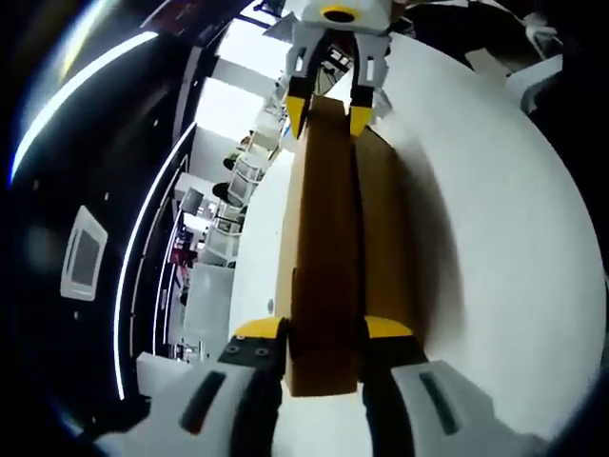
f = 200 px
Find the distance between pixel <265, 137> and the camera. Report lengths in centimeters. approx. 418 centimeters
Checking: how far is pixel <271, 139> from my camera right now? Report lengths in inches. approx. 167 inches
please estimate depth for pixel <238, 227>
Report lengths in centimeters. approx. 361 centimeters
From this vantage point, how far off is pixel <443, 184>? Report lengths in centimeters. approx. 20 centimeters
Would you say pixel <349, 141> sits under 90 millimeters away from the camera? no
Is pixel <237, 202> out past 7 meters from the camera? no
